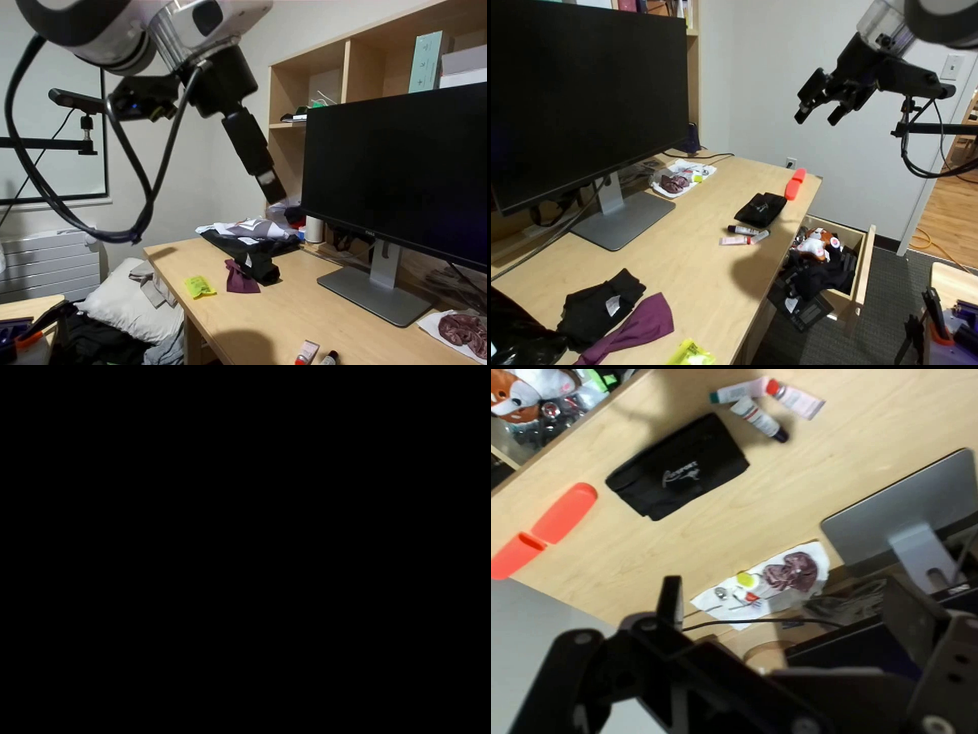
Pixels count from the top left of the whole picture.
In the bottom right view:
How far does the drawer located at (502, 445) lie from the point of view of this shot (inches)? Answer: 22.6 in
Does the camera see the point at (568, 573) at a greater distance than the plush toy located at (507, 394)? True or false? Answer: true
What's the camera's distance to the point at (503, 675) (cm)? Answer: 121.3 cm
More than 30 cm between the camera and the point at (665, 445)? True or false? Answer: true
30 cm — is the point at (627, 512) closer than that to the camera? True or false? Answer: false
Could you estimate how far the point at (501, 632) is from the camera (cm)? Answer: 128.2 cm
